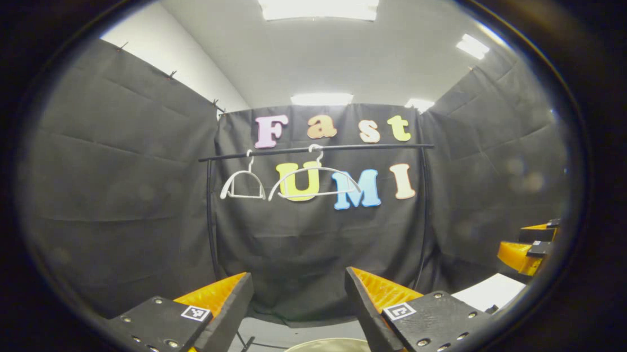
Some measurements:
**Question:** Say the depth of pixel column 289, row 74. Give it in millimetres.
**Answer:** 2499 millimetres

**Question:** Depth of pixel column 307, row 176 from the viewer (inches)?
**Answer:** 55 inches

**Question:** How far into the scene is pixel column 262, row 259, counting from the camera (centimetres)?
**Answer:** 119 centimetres

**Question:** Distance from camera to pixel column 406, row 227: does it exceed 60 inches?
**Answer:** no

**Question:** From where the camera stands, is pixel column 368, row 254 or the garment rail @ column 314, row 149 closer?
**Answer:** the garment rail @ column 314, row 149

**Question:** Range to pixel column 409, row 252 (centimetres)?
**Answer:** 108 centimetres

